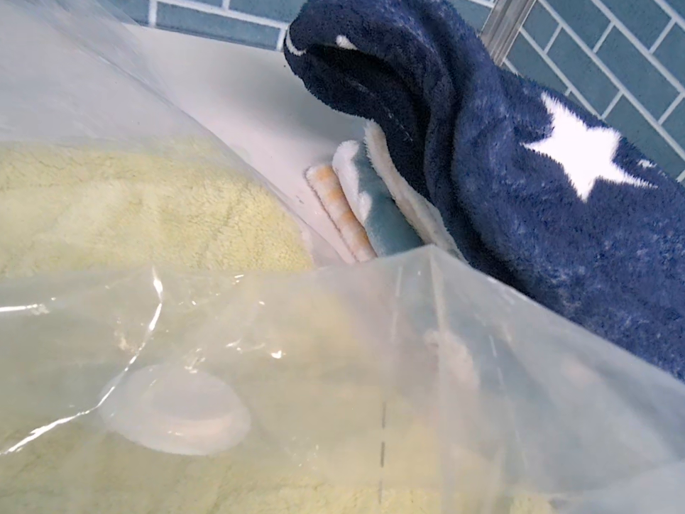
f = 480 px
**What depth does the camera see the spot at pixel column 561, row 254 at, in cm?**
22.8 cm.

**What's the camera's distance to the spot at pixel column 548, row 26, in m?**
0.620 m.

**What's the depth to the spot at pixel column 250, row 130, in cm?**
43.8 cm.

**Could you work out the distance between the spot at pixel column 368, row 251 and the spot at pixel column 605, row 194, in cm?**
17.7 cm.

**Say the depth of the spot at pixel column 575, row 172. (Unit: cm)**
26.7 cm.

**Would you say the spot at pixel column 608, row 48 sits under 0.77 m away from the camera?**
Yes.

